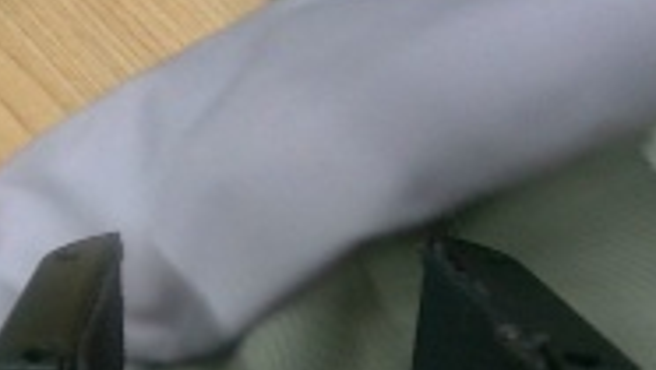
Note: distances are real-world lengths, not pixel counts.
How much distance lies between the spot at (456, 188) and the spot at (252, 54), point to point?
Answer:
3.2 centimetres
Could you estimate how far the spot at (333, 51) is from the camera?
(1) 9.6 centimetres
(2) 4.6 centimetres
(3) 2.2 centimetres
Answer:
1
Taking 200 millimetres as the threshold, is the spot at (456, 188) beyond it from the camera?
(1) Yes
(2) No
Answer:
2
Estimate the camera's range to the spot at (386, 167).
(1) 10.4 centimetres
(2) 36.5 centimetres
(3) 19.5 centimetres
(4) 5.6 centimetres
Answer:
1
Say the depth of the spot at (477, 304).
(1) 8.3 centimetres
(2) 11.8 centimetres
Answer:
1
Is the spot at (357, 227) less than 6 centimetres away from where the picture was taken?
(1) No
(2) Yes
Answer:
1
